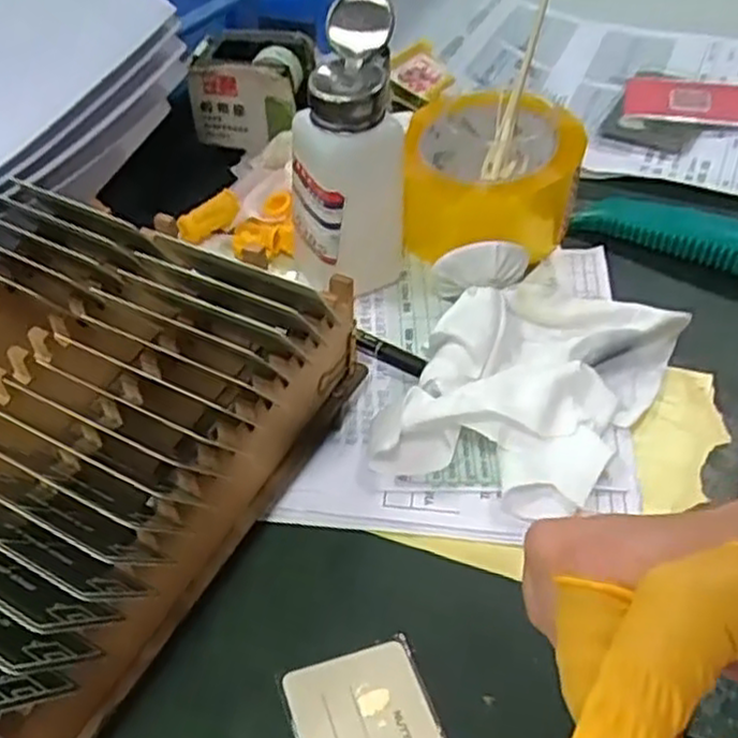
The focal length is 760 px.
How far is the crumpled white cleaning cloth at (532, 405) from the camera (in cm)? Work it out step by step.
Opposite edges: (380, 411), (619, 491)
Physical size ≈ 12.9 cm
Size in pixels = sqrt((619 - 380)^2 + (491 - 411)^2) = 252 px
Depth = focal length * physical size / size in pixels = 760 * 12.9 / 252 = 38.9 cm
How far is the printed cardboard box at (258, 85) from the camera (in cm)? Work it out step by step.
Opposite edges: (188, 67), (315, 66)
Physical size ≈ 8.8 cm
Size in pixels = sqrt((315 - 188)^2 + (67 - 66)^2) = 127 px
Depth = focal length * physical size / size in pixels = 760 * 8.8 / 127 = 52.7 cm
